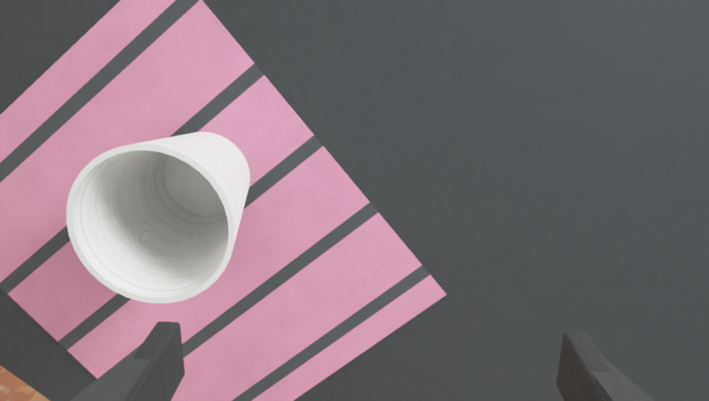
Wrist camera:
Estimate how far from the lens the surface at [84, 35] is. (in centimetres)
35.0 cm
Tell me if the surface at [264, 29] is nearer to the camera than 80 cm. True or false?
true
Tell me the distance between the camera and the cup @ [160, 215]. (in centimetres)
35.4 cm
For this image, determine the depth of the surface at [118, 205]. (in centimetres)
31.9 cm
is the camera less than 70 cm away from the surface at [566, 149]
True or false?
true
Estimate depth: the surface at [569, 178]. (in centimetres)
37.0 cm
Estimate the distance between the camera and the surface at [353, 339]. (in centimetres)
40.7 cm
